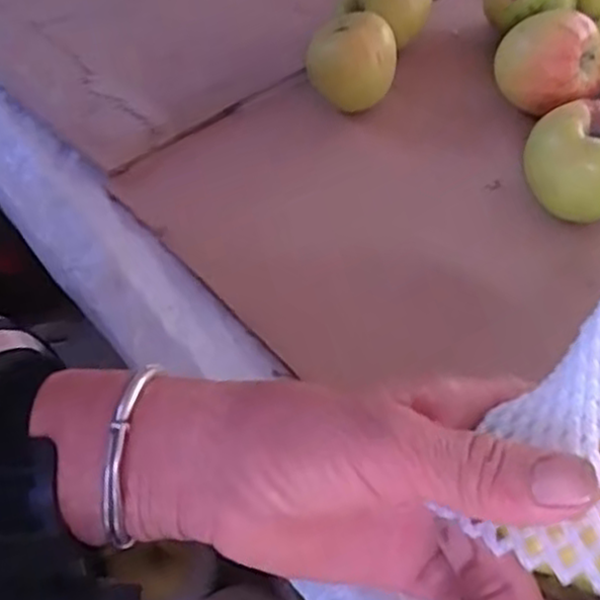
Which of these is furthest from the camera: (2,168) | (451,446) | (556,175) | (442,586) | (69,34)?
(69,34)

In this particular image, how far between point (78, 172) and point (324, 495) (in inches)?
12.23

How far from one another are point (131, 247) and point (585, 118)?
26.6cm

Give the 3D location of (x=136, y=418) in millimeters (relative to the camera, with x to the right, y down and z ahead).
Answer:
(-52, 38, 238)

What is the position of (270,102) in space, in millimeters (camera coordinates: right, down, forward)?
(-20, -137, 509)

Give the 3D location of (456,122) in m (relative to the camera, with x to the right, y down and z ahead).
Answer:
(0.107, -0.120, 0.499)

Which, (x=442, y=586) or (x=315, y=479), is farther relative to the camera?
(x=442, y=586)

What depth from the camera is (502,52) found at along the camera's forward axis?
48.5 centimetres

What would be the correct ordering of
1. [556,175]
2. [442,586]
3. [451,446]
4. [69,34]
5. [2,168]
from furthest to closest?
[69,34] → [2,168] → [556,175] → [442,586] → [451,446]

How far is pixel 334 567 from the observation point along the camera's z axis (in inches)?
10.20

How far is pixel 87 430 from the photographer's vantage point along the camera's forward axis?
0.245 metres

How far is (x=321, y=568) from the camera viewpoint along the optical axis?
258 mm

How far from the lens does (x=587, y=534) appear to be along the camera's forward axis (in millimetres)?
213

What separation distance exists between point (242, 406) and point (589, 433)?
0.108 metres

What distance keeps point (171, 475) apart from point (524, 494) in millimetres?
107

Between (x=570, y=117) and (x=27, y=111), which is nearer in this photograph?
(x=570, y=117)

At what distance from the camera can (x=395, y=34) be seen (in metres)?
0.508

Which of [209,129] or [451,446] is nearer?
[451,446]

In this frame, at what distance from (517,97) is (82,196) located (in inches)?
11.06

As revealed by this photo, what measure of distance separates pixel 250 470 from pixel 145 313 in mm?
180

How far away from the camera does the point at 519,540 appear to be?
0.221m

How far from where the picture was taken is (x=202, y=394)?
0.803 feet

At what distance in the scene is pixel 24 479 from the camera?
242 mm
